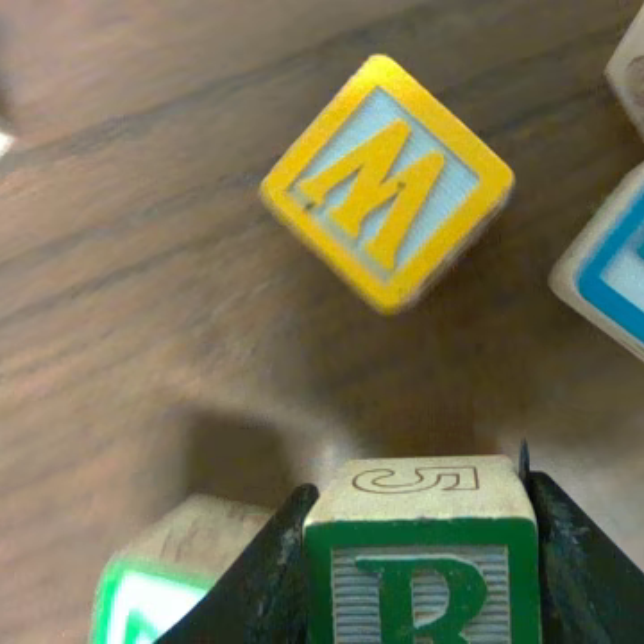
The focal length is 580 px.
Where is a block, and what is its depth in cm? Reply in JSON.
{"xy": [385, 188], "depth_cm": 9.2}
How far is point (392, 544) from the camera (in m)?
0.078
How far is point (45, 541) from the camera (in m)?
0.136
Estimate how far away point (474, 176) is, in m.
0.090
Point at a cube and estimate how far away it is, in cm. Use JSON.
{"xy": [421, 528], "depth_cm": 7.8}
